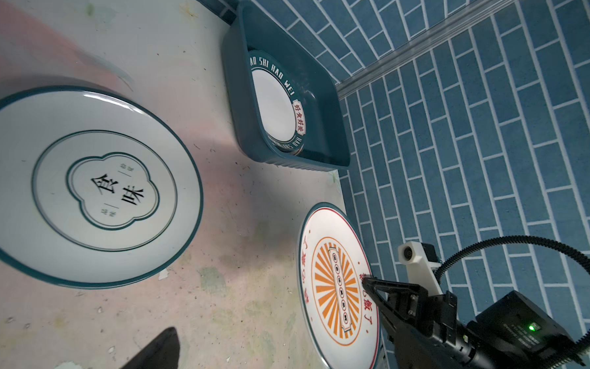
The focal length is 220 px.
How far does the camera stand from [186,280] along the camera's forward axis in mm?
253

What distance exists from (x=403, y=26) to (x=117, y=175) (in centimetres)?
67.9

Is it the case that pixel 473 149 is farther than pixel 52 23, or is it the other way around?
pixel 473 149

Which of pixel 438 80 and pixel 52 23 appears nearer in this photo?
pixel 52 23

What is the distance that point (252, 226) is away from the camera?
1.177ft

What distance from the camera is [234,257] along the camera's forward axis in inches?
12.42

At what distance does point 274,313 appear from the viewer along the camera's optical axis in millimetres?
348

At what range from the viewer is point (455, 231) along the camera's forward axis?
1.906 ft

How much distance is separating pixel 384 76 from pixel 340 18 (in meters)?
0.254

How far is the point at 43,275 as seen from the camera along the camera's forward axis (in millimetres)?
155

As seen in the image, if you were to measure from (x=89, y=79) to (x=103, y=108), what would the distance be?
0.128 feet

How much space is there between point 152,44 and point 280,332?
437mm

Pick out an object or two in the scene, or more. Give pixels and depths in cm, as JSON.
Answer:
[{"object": "teal-rimmed plate", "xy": [88, 187], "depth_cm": 20.2}]

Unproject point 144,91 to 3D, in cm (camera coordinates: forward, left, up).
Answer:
(27.6, 18.6, 10.5)

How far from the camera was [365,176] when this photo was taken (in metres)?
0.727

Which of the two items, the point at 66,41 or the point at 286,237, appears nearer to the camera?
the point at 66,41

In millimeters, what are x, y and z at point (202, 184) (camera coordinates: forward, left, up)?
(283, 121, -2)

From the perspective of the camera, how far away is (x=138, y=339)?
20.1 centimetres
